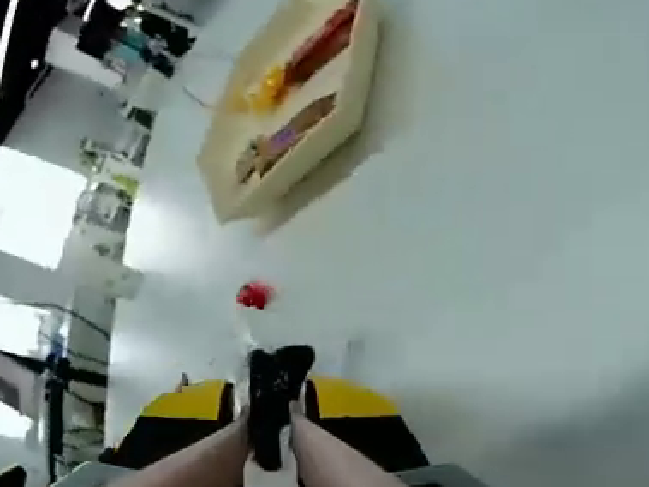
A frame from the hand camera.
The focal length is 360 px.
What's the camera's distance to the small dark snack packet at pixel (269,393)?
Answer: Around 123 mm.
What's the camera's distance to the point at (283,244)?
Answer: Around 225 mm.
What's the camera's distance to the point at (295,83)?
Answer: Around 258 mm.
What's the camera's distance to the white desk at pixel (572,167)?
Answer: Around 103 mm.
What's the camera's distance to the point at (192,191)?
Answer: Around 406 mm.
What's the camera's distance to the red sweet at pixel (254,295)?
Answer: Around 220 mm.
